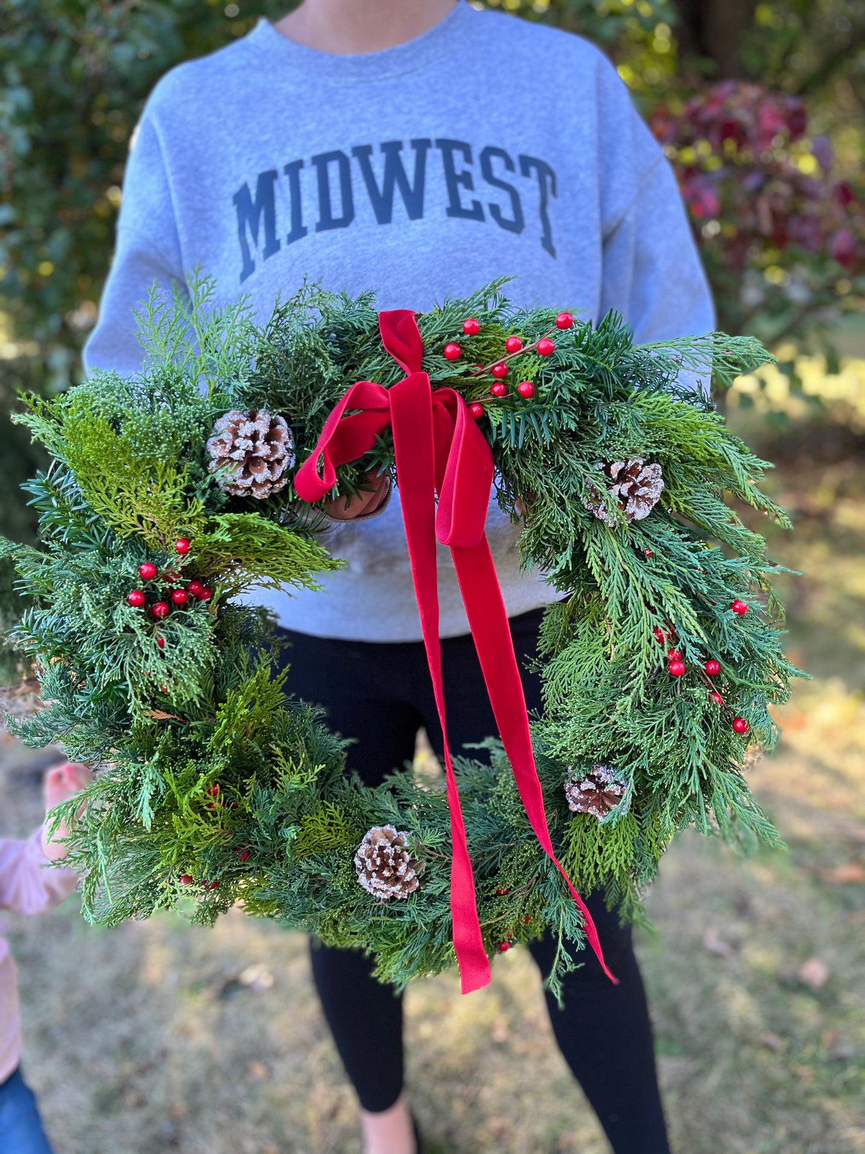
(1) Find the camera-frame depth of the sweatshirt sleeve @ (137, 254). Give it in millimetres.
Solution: 1191 mm
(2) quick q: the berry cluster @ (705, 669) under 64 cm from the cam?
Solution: no
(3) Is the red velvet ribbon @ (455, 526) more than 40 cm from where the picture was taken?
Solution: yes
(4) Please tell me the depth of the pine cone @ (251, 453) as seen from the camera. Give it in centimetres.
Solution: 99.1 cm
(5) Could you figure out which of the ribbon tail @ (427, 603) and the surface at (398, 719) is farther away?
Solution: the surface at (398, 719)
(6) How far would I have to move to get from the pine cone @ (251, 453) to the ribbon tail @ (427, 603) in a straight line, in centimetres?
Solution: 17.5 cm
